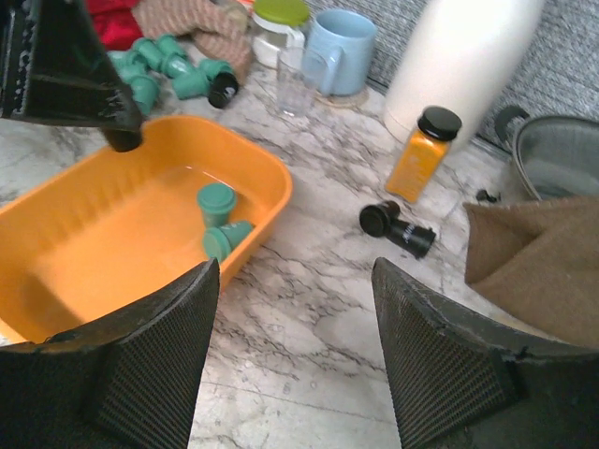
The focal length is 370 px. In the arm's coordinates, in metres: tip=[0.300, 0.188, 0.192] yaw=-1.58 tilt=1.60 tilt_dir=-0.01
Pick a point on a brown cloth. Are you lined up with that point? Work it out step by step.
Brown cloth: at (533, 250)
Going straight down, the gripper lands at: (258, 400)
Offset right in the picture ≈ 0.244 m
Offset up in the picture ≈ 0.123 m
Picture right, in the arm's axes = (cos(yaw), sin(yaw)) = (cos(-1.58), sin(-1.58)) = (-0.009, -1.000)
Picture up, in the arm's axes = (-sin(yaw), cos(yaw)) = (1.000, -0.009)
Move = offset right × picture right + offset up × picture up = 0.244 × (-0.009, -1.000) + 0.123 × (1.000, -0.009) = (0.121, -0.245) m
New position = tip + move = (0.300, 0.188) + (0.121, -0.245) = (0.421, -0.057) m
Distance to move = √(0.121² + (-0.245)²) = 0.273 m
Lined up (within 0.02 m)? 0.273 ≥ 0.02, so no
